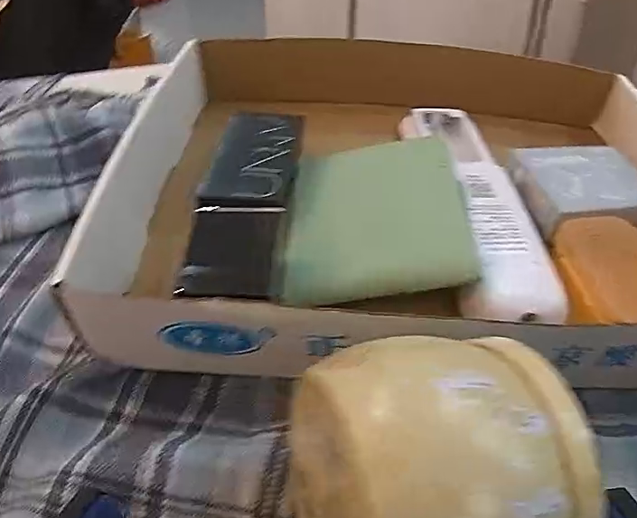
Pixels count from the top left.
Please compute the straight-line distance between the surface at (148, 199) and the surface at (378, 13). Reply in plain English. I'd say 1.495 metres.
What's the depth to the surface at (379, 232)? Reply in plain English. About 0.206 metres from the camera.
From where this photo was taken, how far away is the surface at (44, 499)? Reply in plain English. Somewhere near 0.139 metres.
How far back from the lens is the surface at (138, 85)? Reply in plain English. 0.342 metres.
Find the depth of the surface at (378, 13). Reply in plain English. 1.524 metres, roughly.
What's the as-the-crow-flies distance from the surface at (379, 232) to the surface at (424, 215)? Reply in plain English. Somewhere around 0.019 metres.
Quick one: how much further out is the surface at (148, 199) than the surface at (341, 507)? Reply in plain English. Around 0.133 metres deeper.
